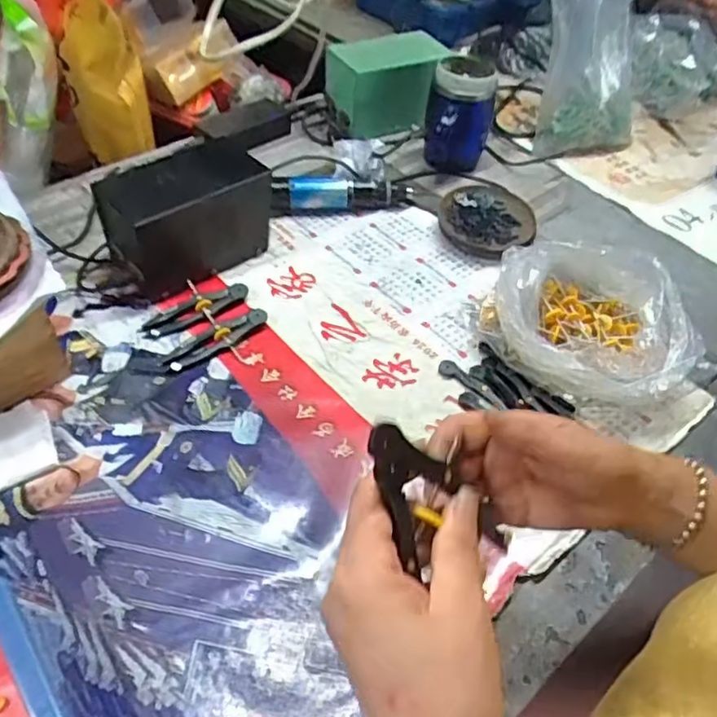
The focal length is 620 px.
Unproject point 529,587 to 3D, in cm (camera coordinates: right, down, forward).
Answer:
(12.6, 16.9, 45.7)

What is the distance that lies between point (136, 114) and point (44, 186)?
147 millimetres

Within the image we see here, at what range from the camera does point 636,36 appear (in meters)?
0.905

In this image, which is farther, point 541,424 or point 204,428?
point 204,428

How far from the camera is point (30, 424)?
534 mm

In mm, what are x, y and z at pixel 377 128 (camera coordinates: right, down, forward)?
(31, -374, 1007)

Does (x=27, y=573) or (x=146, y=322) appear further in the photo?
(x=146, y=322)

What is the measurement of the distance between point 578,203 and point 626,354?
316 millimetres

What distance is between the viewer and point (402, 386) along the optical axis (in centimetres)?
58.7

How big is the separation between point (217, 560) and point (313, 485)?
0.094 metres

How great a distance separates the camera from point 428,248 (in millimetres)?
735

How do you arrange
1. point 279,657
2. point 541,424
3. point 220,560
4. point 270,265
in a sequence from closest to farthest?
point 541,424
point 279,657
point 220,560
point 270,265

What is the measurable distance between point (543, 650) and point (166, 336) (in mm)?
425

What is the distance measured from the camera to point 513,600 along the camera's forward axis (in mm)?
450

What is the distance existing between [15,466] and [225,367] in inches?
7.56

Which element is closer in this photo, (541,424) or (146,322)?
(541,424)

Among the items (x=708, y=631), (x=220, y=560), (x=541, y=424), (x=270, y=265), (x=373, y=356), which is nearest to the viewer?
(x=708, y=631)

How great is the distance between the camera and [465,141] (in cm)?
82.9

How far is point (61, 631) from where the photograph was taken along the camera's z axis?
425mm

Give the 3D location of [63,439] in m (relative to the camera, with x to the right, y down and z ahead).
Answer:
(-0.250, 0.069, 0.526)

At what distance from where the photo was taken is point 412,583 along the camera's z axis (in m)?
0.247

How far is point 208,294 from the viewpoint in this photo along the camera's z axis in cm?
64.1

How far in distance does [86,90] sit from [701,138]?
35.20 inches
